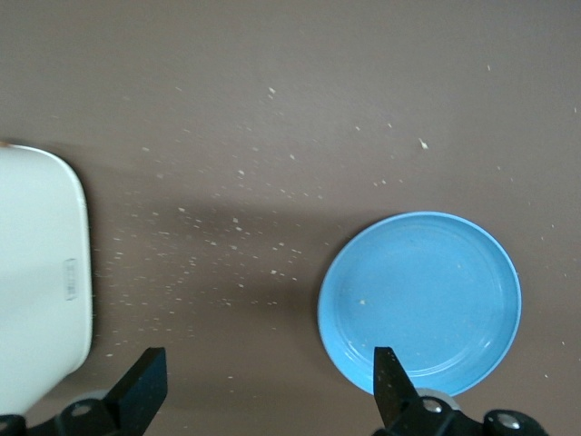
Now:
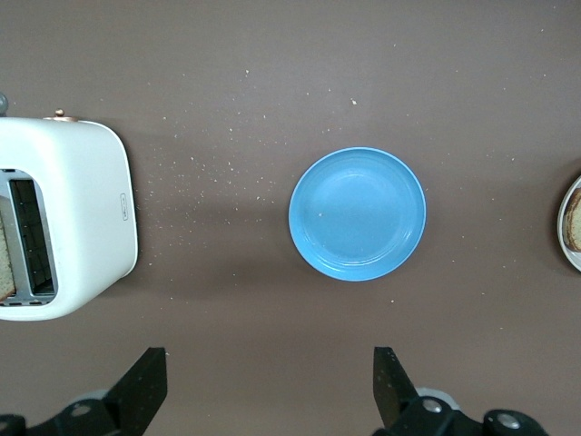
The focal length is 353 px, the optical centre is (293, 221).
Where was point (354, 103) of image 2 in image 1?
[424, 145]
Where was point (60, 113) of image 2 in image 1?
out of view
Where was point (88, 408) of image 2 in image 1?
on the gripper
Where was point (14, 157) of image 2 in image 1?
out of view
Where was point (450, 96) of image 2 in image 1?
[562, 145]
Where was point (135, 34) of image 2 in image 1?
[112, 26]
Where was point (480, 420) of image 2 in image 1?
on the gripper
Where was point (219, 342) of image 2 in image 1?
out of view
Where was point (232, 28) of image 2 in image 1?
[255, 27]
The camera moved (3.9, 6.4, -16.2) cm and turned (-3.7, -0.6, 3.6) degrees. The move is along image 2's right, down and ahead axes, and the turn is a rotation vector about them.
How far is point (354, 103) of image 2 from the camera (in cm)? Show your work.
Match in image 1: (424, 145)
Lens distortion: small
Without the rotation = (424, 145) rotated by (3.7, 0.6, -3.6) degrees = (425, 112)
Shift in x = 425 - 354 = 71 px
Pixels from centre = 425 - 293 = 132 px
Depth = (focal length * move right - pixels from centre * move ahead) / shift = (353 * 3.9 - 132 * (-16.2)) / 71 = (1376.7 - (-2138.4)) / 71 = 3515.1 / 71 = 49.5 cm
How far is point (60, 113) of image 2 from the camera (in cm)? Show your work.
Match in image 1: out of view, so can't triangulate
Estimated depth ~ 45.2 cm
